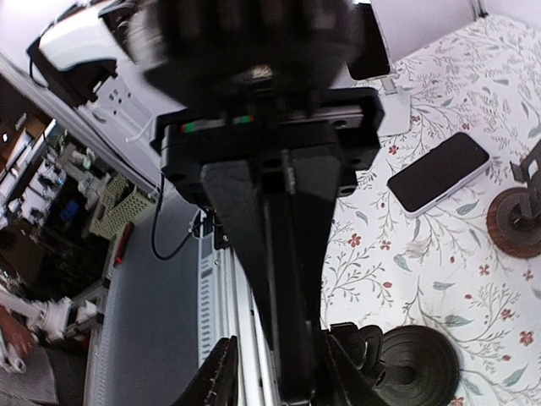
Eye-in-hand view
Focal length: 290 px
Which is more close to camera, the surface at <501, 57> or the surface at <469, 393>? Return JSON.
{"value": "surface at <469, 393>"}

Which is more close to camera, the black phone at <439, 172> or the surface at <357, 92>? Return JSON.
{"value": "surface at <357, 92>"}

Which is more close to camera, the surface at <298, 309> or the surface at <296, 211>? Return JSON.
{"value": "surface at <298, 309>"}

